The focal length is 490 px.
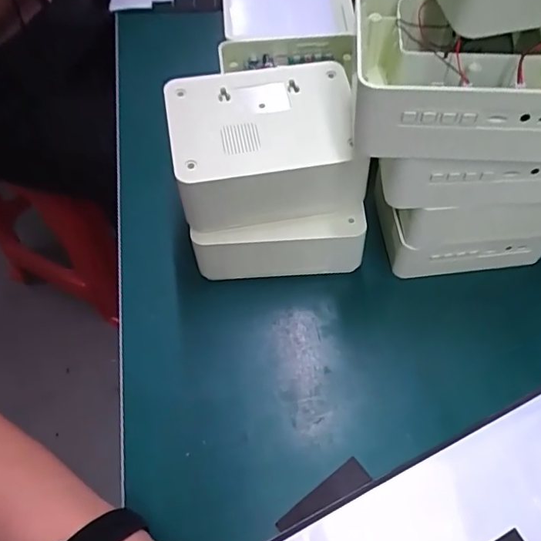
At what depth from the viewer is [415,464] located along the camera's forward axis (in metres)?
0.343

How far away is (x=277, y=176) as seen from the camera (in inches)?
13.84

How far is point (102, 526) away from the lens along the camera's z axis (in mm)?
288

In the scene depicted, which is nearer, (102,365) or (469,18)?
(469,18)

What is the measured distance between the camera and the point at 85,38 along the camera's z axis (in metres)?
0.738

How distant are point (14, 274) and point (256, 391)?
41.66 inches

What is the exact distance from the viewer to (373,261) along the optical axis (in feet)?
1.394

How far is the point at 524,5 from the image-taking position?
11.01 inches

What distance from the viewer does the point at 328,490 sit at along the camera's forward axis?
34.1 centimetres

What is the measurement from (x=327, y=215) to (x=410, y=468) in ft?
0.668

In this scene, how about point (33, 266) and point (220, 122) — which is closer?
point (220, 122)

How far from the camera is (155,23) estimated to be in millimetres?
632

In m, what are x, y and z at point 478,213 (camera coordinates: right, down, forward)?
(0.152, -0.041, 0.352)

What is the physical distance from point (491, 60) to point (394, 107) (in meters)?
0.072

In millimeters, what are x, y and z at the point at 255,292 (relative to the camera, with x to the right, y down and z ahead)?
(-12, 21, 435)

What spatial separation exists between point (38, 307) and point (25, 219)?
0.223m

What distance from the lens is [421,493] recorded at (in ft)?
1.090

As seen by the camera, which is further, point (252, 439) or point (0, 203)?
point (0, 203)

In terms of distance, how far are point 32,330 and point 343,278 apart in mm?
1071

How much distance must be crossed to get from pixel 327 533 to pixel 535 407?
0.189 meters

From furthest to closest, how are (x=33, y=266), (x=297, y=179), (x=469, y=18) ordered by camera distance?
1. (x=33, y=266)
2. (x=297, y=179)
3. (x=469, y=18)

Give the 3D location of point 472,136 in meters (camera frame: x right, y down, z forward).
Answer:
(0.118, -0.077, 0.289)

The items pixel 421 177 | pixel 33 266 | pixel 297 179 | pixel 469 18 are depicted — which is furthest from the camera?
pixel 33 266
